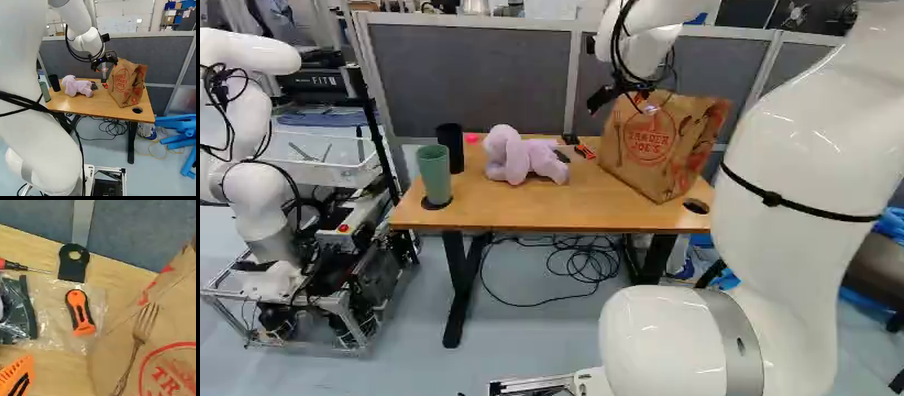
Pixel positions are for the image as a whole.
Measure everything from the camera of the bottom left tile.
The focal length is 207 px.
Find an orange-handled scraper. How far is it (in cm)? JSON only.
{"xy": [80, 312], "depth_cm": 45.9}
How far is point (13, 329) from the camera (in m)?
0.409
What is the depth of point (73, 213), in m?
0.477
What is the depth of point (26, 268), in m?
0.464
